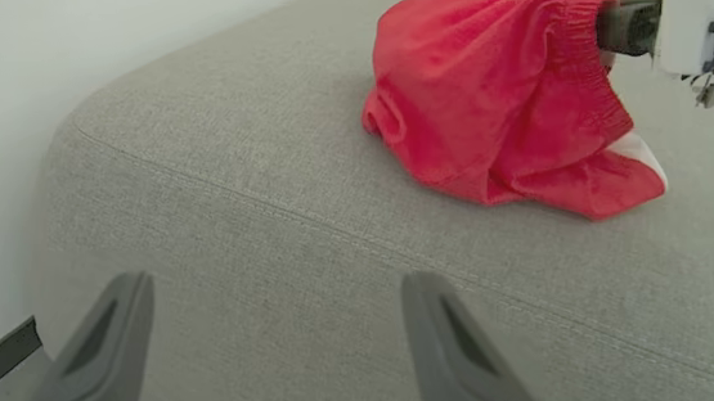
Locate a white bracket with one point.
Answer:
(692, 7)

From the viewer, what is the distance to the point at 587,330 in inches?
14.01

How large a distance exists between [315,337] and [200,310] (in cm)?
8.2

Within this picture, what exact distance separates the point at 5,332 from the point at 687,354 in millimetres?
611

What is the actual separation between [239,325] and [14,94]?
30.4 centimetres

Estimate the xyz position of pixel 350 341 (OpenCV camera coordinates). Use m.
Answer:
(-0.004, 0.085, 0.382)

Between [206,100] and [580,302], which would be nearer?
[580,302]

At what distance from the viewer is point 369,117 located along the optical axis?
0.425 m

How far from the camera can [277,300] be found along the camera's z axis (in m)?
0.392

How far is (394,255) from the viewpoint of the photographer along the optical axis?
378mm

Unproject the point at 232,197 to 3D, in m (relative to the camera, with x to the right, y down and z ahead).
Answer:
(-0.080, -0.002, 0.400)

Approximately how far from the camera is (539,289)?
365 mm

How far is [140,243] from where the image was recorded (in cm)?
41.5

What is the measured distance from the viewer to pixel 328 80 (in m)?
0.499

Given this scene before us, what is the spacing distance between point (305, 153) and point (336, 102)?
7.0 centimetres

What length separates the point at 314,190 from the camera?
0.398 metres
